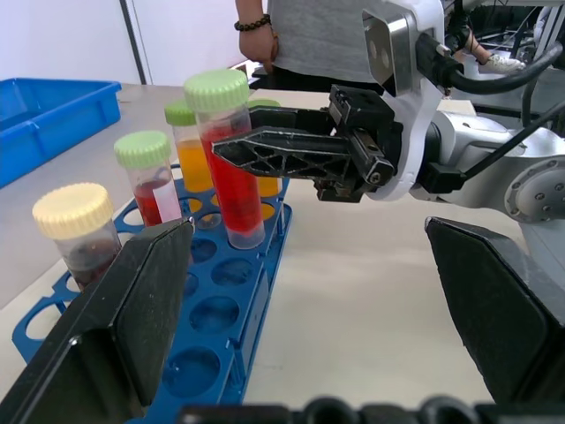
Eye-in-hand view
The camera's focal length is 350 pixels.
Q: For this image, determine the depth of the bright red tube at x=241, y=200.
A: approximately 22.4 cm
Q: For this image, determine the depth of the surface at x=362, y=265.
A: approximately 28.7 cm
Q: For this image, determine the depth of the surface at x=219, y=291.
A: approximately 21.6 cm
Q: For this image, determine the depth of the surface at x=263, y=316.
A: approximately 24.9 cm
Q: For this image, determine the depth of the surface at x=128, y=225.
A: approximately 27.1 cm
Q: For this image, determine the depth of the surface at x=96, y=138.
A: approximately 54.8 cm
